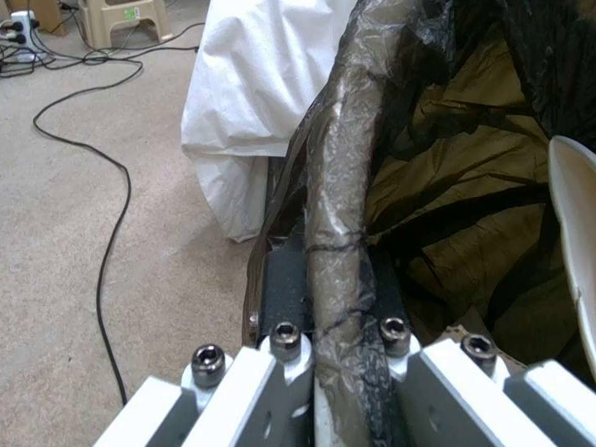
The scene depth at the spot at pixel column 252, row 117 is 21.7 inches.
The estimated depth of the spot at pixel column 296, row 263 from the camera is 4.8 inches.
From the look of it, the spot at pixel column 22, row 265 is 28.2 inches from the camera.
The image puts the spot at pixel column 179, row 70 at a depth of 55.7 inches.
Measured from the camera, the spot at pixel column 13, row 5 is 69.2 inches away.
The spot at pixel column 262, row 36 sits 20.1 inches from the camera.
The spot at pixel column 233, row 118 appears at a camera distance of 21.7 inches.
